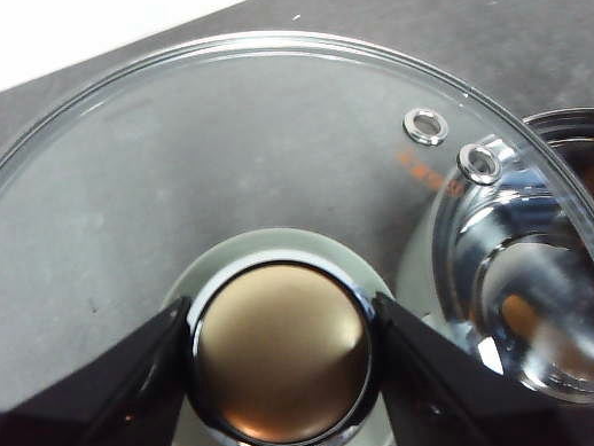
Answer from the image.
Which one's nearer, point (167, 181) or point (299, 289)?
Answer: point (299, 289)
whats closer to the camera point (420, 373) or point (585, 34)
Answer: point (420, 373)
Depth estimate for point (349, 9), please. Use m.
Answer: 0.612
What depth does the camera see point (9, 174) at? Use m.
Answer: 0.175
What depth does the camera see point (501, 32) at? Use m.
Answer: 0.581
